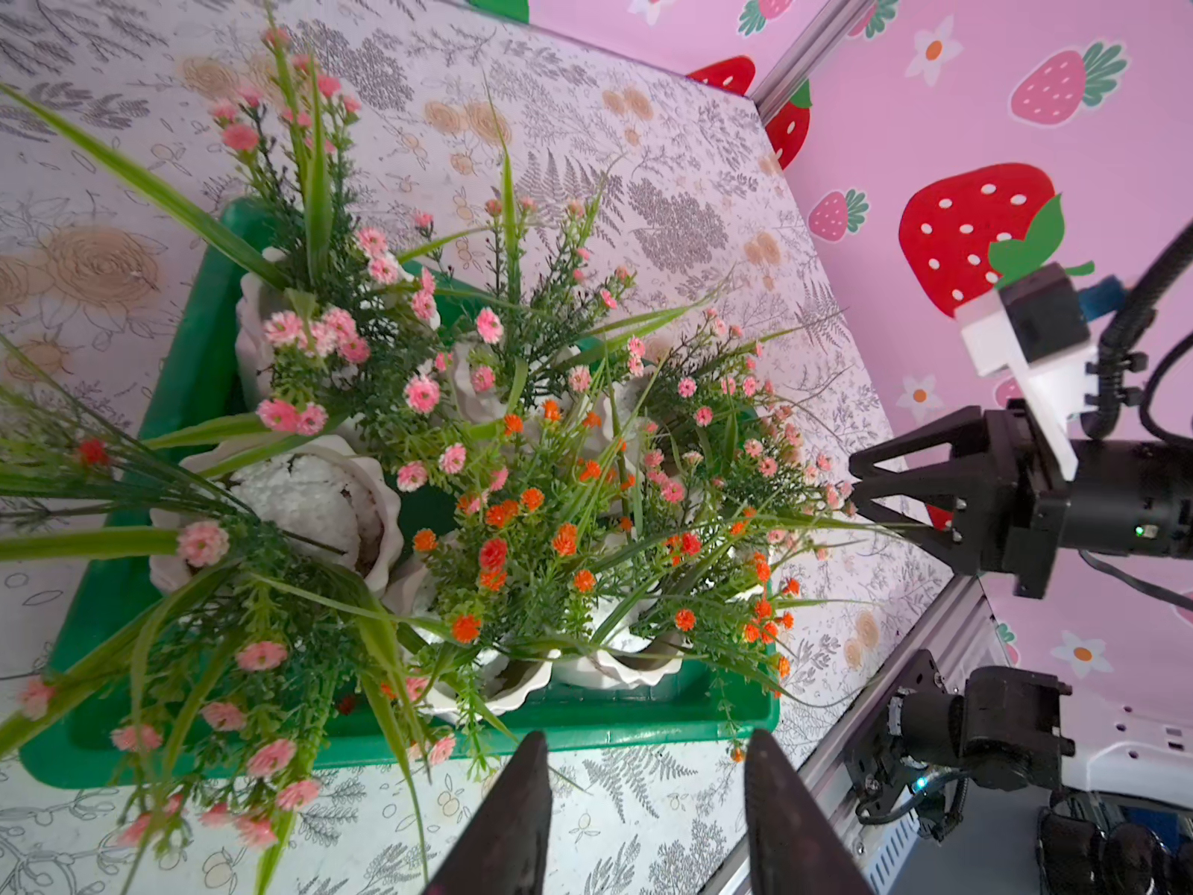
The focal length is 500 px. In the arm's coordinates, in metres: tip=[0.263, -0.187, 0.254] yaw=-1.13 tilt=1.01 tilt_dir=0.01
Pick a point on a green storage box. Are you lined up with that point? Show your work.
Green storage box: at (669, 713)
Where the gripper would land if lowered vertically: (477, 722)
Offset right in the image ≈ 0.166 m
Offset up in the image ≈ -0.002 m
Image right, in the arm's axes = (cos(yaw), sin(yaw)) = (cos(-1.13), sin(-1.13)) = (0.427, -0.904)
Image up, in the arm's axes = (-sin(yaw), cos(yaw)) = (0.904, 0.427)
Move = offset right × image right + offset up × image up = 0.166 × (0.427, -0.904) + (-0.002) × (0.904, 0.427) = (0.069, -0.151) m
Goal = tip + move = (0.263, -0.187) + (0.069, -0.151) = (0.332, -0.338) m
Length of the move = √(0.069² + (-0.151)²) = 0.166 m
Lined up (within 0.02 m)? 0.166 ≥ 0.02, so no
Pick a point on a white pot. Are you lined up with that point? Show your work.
White pot: at (197, 464)
Where the gripper would land if lowered vertically: (477, 722)
Offset right in the image ≈ -0.108 m
Offset up in the image ≈ 0.085 m
Image right, in the arm's axes = (cos(yaw), sin(yaw)) = (cos(-1.13), sin(-1.13)) = (0.427, -0.904)
Image up, in the arm's axes = (-sin(yaw), cos(yaw)) = (0.904, 0.427)
Move = offset right × image right + offset up × image up = -0.108 × (0.427, -0.904) + 0.085 × (0.904, 0.427) = (0.031, 0.134) m
Goal = tip + move = (0.263, -0.187) + (0.031, 0.134) = (0.294, -0.053) m
Length of the move = √(0.031² + 0.134²) = 0.138 m
Lined up (within 0.02 m)? 0.138 ≥ 0.02, so no
